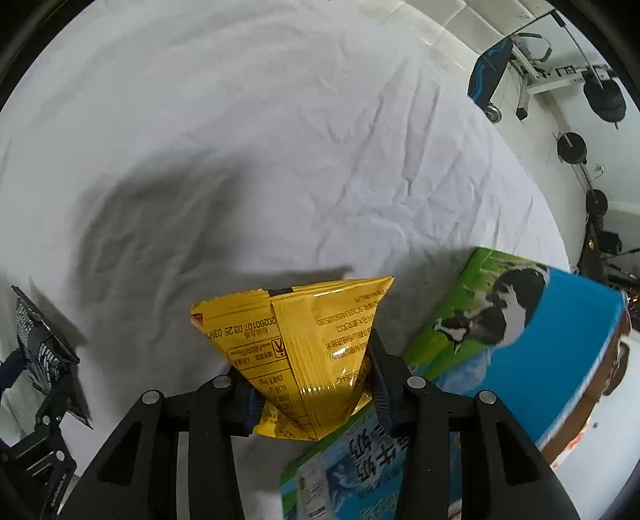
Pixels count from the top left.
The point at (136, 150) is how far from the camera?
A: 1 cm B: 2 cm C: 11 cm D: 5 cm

C: 11 cm

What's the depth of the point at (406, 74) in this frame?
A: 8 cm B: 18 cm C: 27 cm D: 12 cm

D: 12 cm

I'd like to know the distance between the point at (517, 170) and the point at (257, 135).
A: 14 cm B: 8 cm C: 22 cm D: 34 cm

C: 22 cm

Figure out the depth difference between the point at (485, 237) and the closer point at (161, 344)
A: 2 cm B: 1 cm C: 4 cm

A: 2 cm

